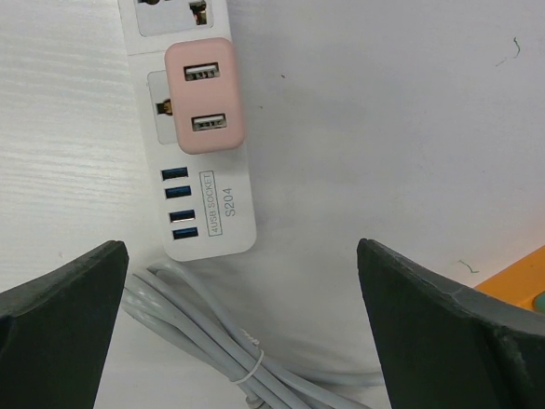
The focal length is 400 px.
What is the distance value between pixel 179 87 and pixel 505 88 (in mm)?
200

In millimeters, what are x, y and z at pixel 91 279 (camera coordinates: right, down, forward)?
(-52, 22, 113)

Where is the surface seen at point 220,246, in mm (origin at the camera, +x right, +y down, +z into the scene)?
(-27, 21, 206)

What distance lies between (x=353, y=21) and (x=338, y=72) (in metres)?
0.03

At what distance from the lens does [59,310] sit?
0.303 ft

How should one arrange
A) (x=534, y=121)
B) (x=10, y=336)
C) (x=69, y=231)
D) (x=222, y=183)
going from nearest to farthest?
(x=10, y=336)
(x=222, y=183)
(x=69, y=231)
(x=534, y=121)

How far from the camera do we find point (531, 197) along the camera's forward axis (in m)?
0.27

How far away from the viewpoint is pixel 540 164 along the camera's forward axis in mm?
260

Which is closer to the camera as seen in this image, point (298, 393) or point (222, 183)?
point (222, 183)

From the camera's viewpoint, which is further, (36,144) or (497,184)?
(497,184)

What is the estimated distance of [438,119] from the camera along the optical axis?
9.52 inches

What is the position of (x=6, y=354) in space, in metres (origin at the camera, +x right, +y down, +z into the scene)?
(-0.050, 0.028, 0.072)

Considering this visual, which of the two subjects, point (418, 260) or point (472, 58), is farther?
point (418, 260)

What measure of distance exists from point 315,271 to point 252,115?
0.336 feet

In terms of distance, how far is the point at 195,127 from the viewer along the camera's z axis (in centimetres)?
14.8

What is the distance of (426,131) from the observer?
0.24 metres

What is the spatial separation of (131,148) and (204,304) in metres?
0.10

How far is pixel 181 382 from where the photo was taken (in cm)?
25.7

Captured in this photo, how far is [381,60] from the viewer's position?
0.23 metres

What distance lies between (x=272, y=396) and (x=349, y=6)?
8.58 inches

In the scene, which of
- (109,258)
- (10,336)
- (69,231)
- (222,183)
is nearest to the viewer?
(10,336)

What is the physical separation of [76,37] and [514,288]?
29.0 centimetres

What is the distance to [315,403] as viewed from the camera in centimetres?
23.3
